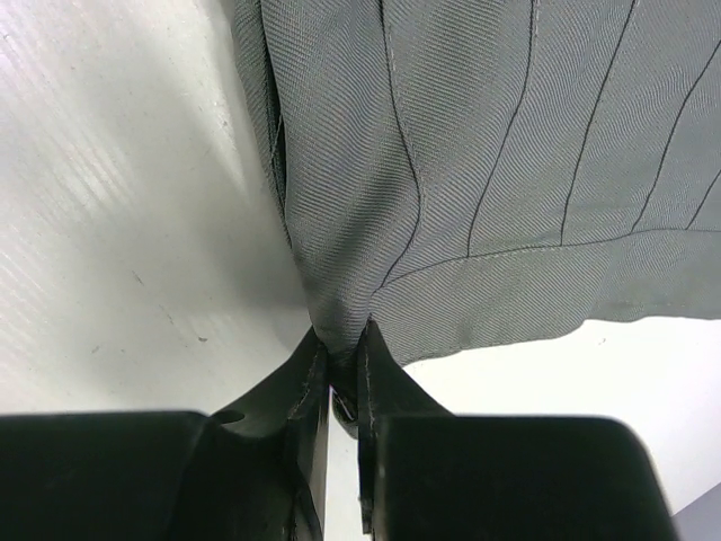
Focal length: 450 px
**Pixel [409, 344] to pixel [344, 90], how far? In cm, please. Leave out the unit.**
10.3

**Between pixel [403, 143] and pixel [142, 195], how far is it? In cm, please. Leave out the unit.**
7.7

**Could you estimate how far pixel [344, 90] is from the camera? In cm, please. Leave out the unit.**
12.0

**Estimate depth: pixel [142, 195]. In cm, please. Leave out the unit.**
12.2

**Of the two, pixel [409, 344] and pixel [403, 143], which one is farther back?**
pixel [409, 344]

